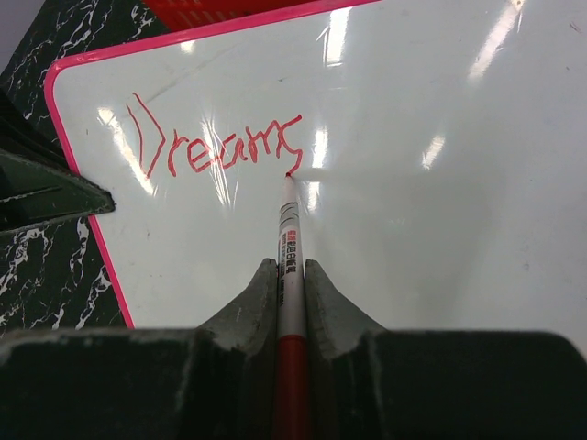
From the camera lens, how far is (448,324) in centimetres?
22.6

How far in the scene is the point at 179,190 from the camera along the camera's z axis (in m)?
0.24

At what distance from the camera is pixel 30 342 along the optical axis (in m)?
0.03

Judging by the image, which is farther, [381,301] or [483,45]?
[381,301]

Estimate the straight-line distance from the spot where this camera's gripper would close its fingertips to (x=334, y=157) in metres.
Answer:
0.09

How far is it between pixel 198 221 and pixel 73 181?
93 mm

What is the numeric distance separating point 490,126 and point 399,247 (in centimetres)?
8.2

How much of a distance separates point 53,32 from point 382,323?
0.69 m

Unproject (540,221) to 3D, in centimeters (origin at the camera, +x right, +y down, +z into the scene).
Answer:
(13.4, -0.1, 19.5)

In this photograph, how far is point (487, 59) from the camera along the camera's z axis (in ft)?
0.57

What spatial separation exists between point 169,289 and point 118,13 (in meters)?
0.51

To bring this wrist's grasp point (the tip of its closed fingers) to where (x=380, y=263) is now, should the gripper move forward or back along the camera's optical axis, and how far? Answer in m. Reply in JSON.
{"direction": "forward", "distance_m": 0.073}

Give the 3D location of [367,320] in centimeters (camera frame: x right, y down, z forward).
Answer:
(1.7, 2.3, 8.5)

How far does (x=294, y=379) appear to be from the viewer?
9.0 cm

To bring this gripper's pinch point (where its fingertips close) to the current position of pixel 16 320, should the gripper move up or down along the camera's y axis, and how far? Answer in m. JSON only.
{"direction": "down", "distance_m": 0.095}

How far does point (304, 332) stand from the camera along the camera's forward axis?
0.337 feet

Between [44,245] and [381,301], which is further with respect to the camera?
[44,245]

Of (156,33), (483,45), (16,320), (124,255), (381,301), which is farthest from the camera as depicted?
(156,33)

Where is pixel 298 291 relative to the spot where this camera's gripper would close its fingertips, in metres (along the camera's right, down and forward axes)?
(0.002, 0.003, -0.028)

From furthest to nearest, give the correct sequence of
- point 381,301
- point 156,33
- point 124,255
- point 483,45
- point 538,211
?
point 156,33, point 124,255, point 381,301, point 538,211, point 483,45

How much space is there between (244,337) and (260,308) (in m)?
0.02

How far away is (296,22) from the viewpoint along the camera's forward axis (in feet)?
0.62

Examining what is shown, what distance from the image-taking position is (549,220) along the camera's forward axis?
0.636 feet

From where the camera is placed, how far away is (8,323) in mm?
423

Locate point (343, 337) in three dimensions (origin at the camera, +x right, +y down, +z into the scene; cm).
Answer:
(0.9, 2.3, 7.2)

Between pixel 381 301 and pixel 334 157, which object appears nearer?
pixel 334 157

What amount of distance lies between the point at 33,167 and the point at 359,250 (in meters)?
0.22
